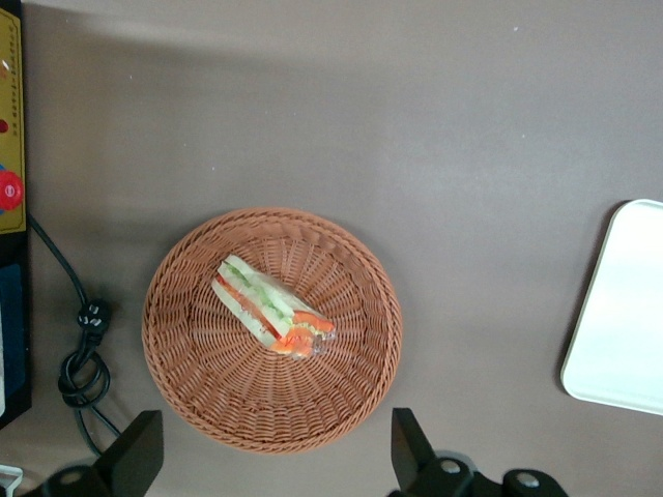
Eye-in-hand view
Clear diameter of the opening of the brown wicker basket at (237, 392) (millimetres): 272
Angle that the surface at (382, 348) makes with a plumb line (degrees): 27
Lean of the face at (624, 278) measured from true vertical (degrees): 90
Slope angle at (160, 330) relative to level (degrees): 61
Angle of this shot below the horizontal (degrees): 82
